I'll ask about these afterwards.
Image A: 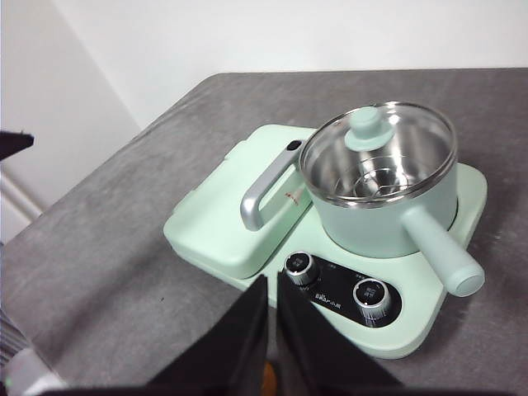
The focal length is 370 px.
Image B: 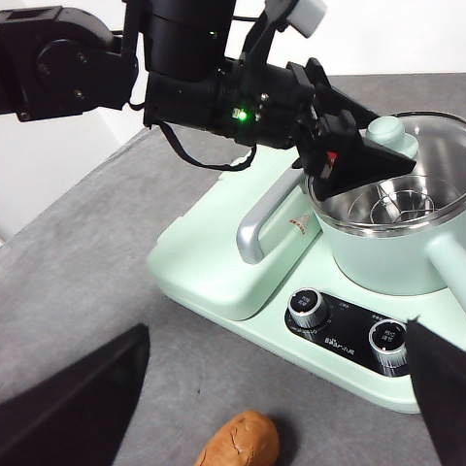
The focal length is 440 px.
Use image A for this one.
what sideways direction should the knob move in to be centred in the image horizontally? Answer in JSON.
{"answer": "left"}
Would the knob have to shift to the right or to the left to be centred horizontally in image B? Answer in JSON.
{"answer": "left"}
